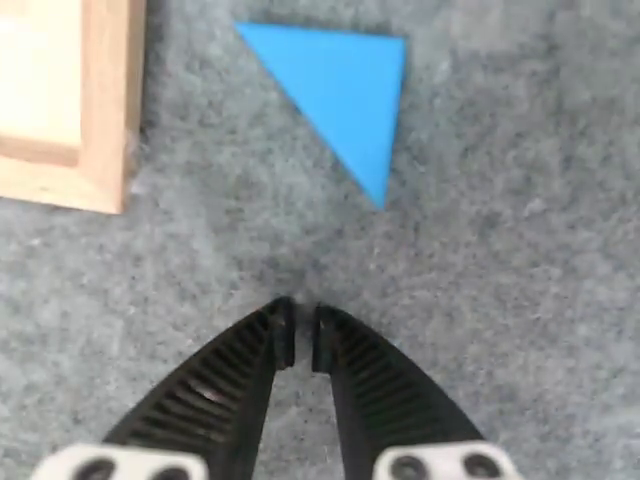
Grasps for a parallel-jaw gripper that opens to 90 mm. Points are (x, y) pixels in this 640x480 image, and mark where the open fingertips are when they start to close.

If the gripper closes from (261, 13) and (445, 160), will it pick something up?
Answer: No

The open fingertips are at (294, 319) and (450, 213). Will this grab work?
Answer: No

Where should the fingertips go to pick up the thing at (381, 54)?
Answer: [[271, 154], [442, 5]]

